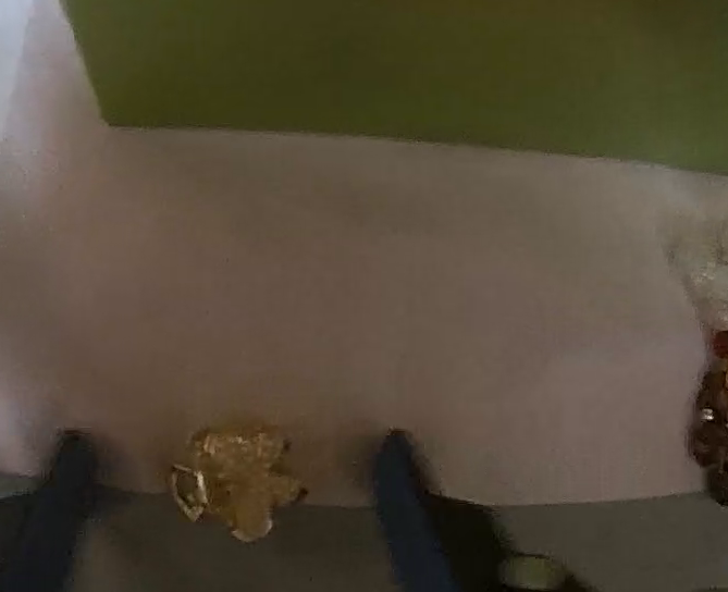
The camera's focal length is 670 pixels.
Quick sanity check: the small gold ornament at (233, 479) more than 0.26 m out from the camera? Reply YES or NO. NO
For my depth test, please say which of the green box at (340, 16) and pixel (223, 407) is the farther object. pixel (223, 407)
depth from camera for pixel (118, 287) roughly 0.122 m
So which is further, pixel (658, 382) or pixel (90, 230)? pixel (658, 382)
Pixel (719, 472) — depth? roughly 0.150 m
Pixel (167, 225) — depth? roughly 0.126 m
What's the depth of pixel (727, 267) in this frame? roughly 0.159 m
